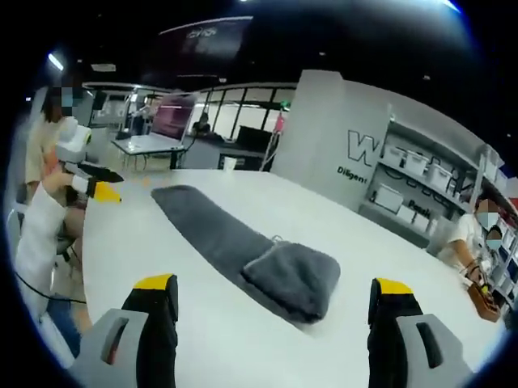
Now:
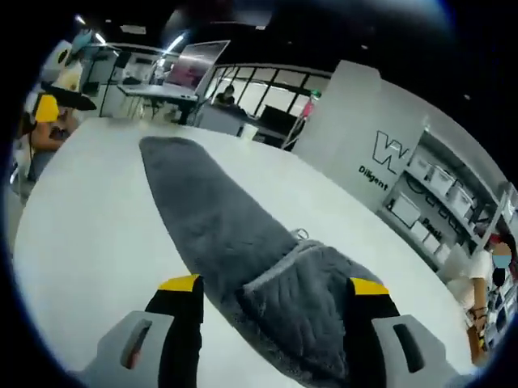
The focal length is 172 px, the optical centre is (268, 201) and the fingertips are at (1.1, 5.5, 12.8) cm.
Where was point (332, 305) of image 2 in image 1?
[296, 273]
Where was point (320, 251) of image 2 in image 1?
[288, 246]
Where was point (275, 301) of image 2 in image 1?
[260, 272]
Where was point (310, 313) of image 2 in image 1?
[282, 277]
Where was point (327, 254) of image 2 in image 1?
[293, 247]
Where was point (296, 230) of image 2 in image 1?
[273, 237]
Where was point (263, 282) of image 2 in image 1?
[253, 263]
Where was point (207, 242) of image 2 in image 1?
[220, 252]
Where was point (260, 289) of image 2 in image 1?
[251, 267]
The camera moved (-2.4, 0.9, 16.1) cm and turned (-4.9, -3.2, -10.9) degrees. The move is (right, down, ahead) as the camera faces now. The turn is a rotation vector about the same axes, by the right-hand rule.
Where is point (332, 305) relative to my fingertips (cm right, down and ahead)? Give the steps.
Same point in image 1: (296, 273)
Lens distortion: too large to triangulate
Estimated depth: about 15.4 cm
Right of the camera: about 7.1 cm
Down from the camera: about 11.5 cm
Offset = (right, down, depth) - fingertips = (7.1, 11.5, 15.4) - (1.1, 5.5, 12.8) = (6.0, 6.0, 2.6) cm
Is that point where the fingertips would close? no
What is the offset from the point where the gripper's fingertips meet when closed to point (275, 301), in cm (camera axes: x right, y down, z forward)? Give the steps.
Same point in image 1: (260, 272)
Lens distortion: large, but it mostly cancels out here
Without the rotation = (260, 272) rotated by (4.9, 3.2, 10.9) degrees = (258, 253)
Shift in y = 253 - 301 = -48 px
Pixels from centre = 253 - 201 = 52 px
Depth = (focal length * move down - pixels from centre * move ahead) / shift = (172 * 0.9 - 52 * 16.1) / (-48) = (154.8 - 837.2) / (-48) = -682.4 / (-48) = 14.2 cm
Right of the camera: about 0.7 cm
Down from the camera: about 9.4 cm
Offset = (right, down, depth) - fingertips = (0.7, 9.4, 14.2) - (1.1, 5.5, 12.8) = (-0.4, 3.9, 1.4) cm
Is that point where the fingertips would close? no
